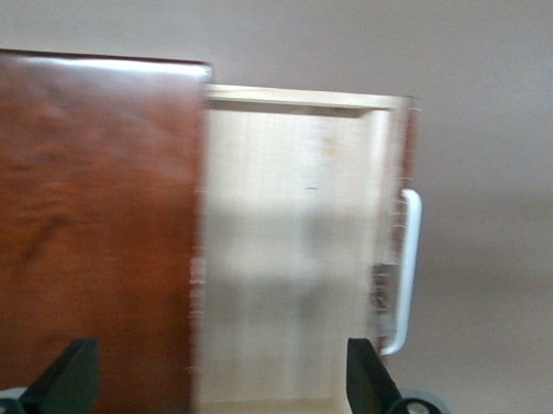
Q1. I'm aiming for the handle: left or right from here?
A1. right

Q2. how far in front of the tool tip is the handle, along the approach
Give it in cm. Number only.
A2. 21.8

Q3. In the image seen by the wrist camera, must the arm shift upward or downward to aim at the handle?
A3. up

